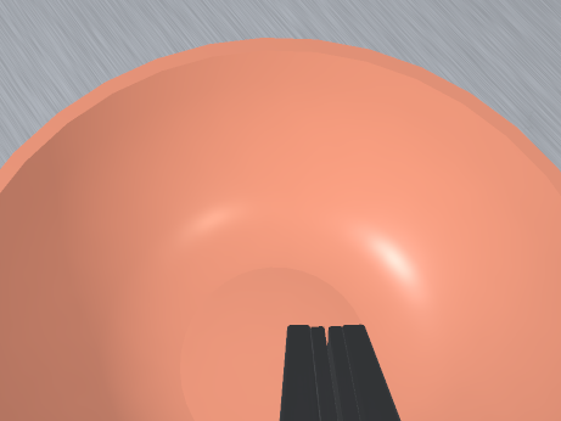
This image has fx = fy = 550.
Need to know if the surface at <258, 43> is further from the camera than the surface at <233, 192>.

No

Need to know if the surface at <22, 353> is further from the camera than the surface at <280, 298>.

No

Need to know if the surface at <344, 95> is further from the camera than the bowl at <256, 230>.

No

